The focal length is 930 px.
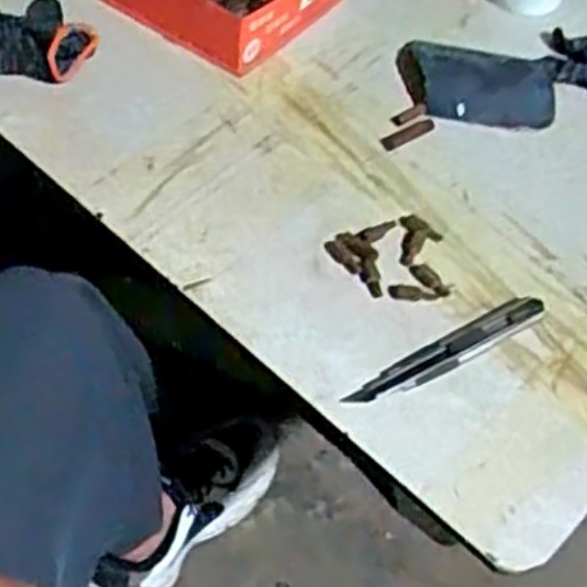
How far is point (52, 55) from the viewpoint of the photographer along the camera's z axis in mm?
728

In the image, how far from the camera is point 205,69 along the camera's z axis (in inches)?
29.53

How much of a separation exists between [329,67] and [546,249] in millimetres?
237

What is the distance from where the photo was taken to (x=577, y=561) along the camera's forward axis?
3.230 ft

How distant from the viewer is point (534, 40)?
825 mm

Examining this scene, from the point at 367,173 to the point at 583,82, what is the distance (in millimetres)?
216

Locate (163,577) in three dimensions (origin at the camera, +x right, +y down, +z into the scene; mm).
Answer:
(-129, 281, 909)

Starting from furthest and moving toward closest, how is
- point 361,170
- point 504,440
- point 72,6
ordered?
1. point 72,6
2. point 361,170
3. point 504,440

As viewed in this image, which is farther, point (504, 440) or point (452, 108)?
point (452, 108)

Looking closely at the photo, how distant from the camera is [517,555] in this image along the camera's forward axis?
0.543m

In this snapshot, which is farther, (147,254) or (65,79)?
(65,79)

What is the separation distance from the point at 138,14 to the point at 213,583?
1.856 feet

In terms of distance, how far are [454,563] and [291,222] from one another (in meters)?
0.492

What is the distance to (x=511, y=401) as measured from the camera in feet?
1.971

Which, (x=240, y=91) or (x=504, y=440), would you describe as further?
(x=240, y=91)

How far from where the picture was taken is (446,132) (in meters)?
0.739

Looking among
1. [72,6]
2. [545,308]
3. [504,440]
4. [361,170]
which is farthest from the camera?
[72,6]

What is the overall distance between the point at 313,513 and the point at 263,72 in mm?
485

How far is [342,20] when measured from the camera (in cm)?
81.8

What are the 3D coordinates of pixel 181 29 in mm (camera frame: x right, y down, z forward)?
(-93, -219, 766)

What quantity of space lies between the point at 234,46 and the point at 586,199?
0.976ft

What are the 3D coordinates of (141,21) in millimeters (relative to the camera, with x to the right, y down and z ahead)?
(-127, -226, 770)

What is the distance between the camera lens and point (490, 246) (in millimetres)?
675
